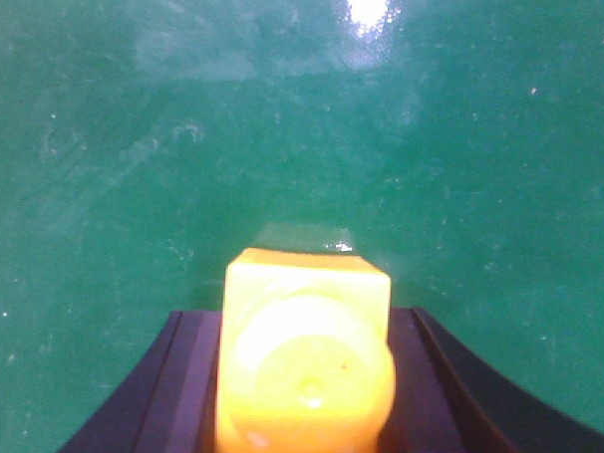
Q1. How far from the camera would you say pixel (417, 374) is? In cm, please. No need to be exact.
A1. 10

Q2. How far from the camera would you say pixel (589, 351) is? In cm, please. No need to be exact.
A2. 15

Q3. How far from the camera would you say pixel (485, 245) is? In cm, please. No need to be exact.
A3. 14

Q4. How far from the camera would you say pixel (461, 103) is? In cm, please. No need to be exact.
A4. 14

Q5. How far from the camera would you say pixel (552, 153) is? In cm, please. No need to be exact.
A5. 14

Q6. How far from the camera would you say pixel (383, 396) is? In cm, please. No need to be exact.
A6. 9

